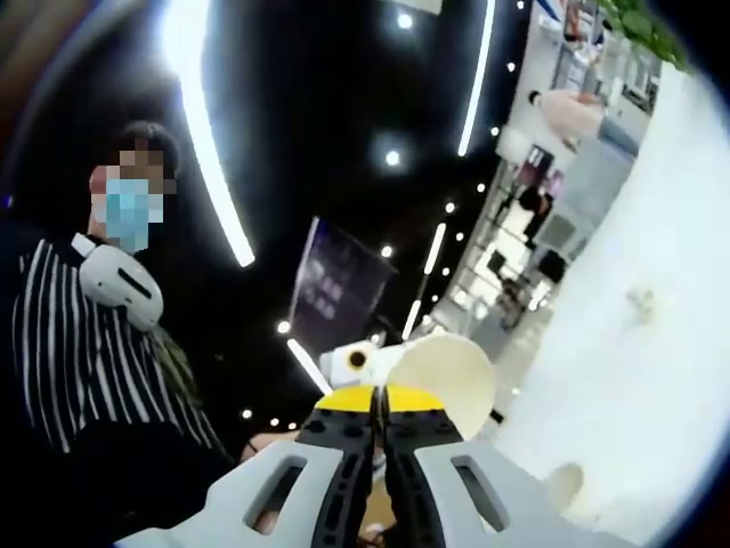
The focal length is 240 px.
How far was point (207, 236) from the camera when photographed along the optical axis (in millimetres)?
1847

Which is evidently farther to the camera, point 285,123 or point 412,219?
point 412,219

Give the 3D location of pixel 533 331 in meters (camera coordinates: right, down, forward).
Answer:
(2.721, 0.937, 3.536)

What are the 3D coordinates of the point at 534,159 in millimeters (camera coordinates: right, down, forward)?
(1915, -1450, 2242)

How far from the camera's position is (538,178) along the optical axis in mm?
2283

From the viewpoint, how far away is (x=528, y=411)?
0.461m

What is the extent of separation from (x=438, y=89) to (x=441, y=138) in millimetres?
826

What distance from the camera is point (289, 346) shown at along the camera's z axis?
3.512m

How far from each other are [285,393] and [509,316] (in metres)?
5.107

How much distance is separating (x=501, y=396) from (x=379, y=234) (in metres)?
2.969

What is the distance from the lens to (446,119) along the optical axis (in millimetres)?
3022

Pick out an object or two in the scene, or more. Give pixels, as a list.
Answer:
- striped shirt (80,343)
- small cup (642,299)
- cream paper cup (453,365)
- table (650,388)

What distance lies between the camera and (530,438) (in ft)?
1.144

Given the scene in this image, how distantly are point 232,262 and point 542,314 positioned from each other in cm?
480.6

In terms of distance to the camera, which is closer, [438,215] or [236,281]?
[236,281]

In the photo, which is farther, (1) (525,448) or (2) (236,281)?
(2) (236,281)

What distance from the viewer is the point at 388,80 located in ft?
6.830

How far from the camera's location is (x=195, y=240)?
1.772 meters
